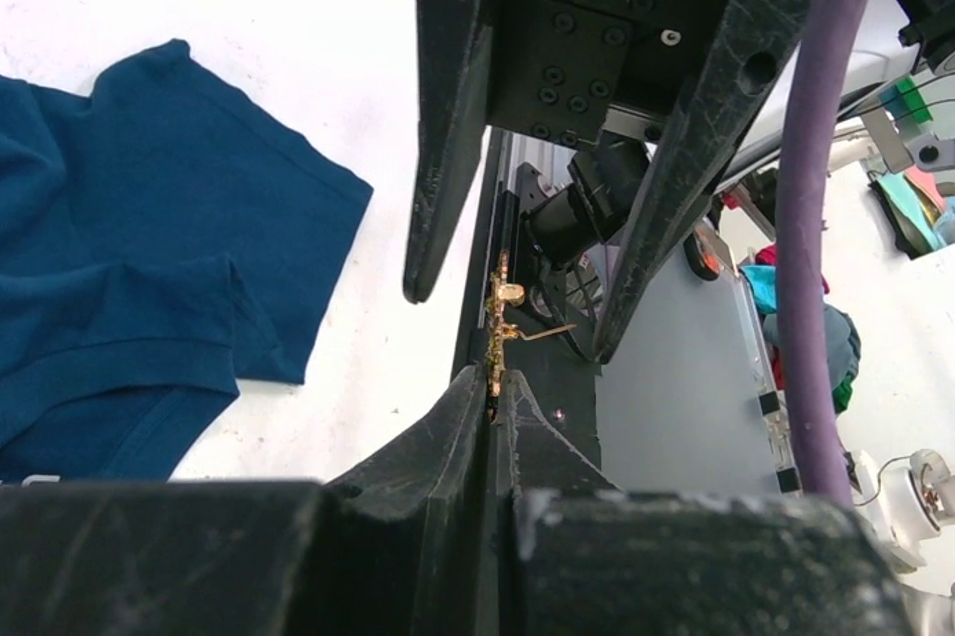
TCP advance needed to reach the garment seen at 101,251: 0.12 m.
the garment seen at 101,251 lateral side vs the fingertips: Left.
